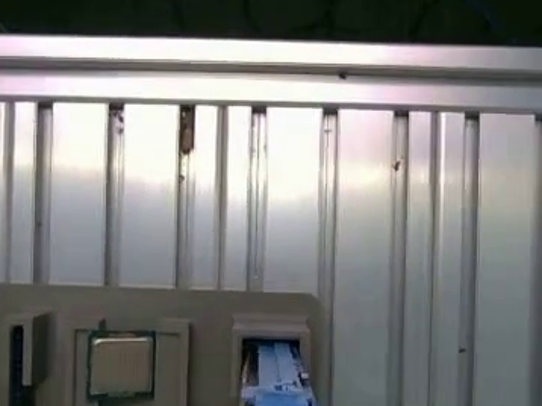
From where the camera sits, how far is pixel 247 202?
33.8 centimetres

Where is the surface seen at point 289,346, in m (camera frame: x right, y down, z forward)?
(0.009, 0.070, 0.293)

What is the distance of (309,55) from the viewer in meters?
0.34

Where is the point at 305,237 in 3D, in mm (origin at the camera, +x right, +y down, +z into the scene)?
(19, 19, 337)

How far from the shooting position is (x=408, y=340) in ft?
1.10

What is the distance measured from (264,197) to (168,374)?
0.11 m

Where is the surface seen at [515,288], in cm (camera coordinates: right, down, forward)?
(13.8, 4.9, 33.9)

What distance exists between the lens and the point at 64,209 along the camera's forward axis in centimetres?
33.5

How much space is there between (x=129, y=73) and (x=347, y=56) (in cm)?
12.3

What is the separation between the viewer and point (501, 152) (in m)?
0.34

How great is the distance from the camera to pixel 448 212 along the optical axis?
13.38 inches

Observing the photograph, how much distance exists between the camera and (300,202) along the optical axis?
0.34 meters

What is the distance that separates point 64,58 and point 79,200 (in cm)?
8.0

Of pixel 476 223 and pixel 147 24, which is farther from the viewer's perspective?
pixel 147 24

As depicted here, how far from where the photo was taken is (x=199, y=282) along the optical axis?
13.11 inches

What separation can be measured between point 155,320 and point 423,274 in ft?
0.49

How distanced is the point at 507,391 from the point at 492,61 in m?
0.19

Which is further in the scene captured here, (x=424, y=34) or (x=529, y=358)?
(x=424, y=34)

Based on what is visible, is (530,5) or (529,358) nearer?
(529,358)

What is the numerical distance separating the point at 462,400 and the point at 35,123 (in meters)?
0.29

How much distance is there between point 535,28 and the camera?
1.20 m
